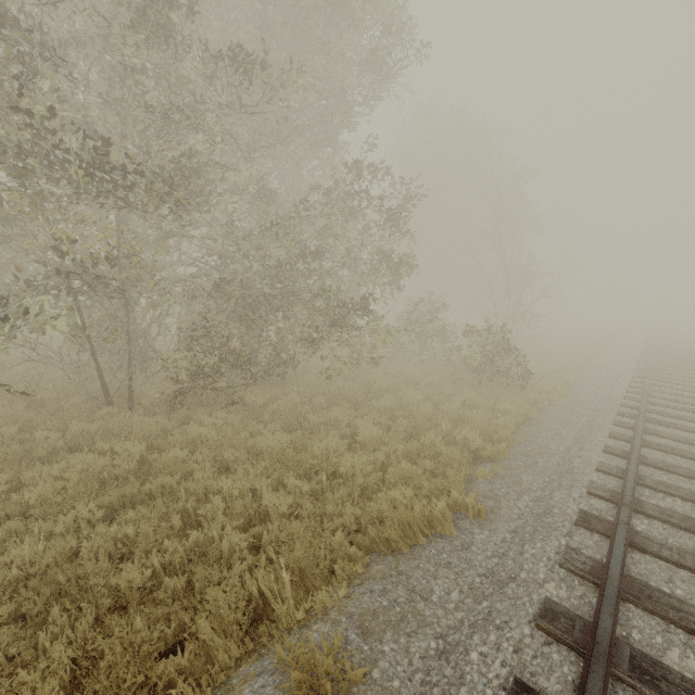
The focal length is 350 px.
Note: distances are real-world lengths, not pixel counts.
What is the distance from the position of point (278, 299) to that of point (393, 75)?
7.49 m

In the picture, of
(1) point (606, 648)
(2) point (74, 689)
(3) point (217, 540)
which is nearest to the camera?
(1) point (606, 648)

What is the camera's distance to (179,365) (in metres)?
8.59

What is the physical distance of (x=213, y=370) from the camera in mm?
8422

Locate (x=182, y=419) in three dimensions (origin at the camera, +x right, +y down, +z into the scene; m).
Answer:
(-4.06, 1.78, 8.58)

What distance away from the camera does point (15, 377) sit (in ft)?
30.6

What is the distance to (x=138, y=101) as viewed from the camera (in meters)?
7.00

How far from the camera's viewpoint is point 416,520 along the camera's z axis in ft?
14.8

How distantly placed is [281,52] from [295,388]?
33.1 feet

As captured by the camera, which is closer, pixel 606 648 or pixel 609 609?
pixel 606 648

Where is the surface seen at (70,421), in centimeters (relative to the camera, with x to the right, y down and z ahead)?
(-605, 162, 758)

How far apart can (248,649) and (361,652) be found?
3.67 feet

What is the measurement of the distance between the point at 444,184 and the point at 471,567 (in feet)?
91.5

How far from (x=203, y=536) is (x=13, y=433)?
4997 millimetres

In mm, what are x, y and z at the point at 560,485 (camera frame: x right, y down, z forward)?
(3497, 2269, 5695)

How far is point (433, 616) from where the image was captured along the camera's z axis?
3.44 metres

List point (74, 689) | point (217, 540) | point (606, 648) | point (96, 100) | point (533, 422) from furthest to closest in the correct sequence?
point (533, 422)
point (96, 100)
point (217, 540)
point (74, 689)
point (606, 648)

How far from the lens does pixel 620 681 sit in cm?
281

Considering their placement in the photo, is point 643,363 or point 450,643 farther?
point 643,363

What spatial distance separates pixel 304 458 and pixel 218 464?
5.59 feet

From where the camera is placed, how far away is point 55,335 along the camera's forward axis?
1636 cm

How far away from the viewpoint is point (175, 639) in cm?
359

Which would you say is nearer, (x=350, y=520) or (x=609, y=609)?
(x=609, y=609)
